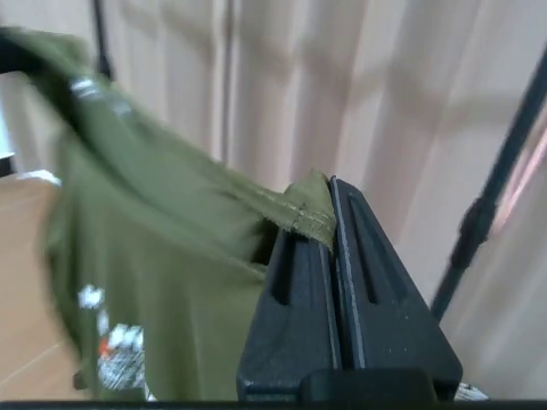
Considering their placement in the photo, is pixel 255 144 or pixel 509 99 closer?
pixel 509 99

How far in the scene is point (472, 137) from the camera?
630 mm

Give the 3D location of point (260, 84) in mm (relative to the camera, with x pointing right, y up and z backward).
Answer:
(-27, 256, -792)

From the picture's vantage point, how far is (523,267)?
27.70 inches

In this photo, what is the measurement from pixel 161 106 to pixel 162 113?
1.8 centimetres

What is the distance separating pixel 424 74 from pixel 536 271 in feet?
1.46

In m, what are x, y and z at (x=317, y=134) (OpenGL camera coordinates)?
(0.093, 0.149, -0.784)

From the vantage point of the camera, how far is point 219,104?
88.1 cm

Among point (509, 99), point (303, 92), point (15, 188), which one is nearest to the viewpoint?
point (509, 99)

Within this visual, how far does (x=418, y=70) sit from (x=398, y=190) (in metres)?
0.24

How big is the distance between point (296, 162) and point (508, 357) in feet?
2.16

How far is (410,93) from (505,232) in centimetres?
32.6

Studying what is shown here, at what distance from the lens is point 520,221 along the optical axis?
66.8 centimetres

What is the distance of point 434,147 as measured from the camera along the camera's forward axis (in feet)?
2.20

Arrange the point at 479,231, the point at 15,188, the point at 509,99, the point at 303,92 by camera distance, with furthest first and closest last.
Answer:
the point at 15,188 → the point at 303,92 → the point at 509,99 → the point at 479,231

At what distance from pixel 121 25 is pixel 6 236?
97.2cm

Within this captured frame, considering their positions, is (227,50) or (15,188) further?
(15,188)

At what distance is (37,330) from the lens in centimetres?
111.1

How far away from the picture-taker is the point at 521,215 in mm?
662

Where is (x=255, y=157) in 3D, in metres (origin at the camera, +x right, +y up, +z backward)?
(-0.041, 0.113, -0.890)

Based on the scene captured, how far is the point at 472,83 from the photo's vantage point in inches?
23.30

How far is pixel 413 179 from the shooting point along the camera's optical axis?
2.370ft

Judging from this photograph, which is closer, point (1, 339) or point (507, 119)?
point (507, 119)
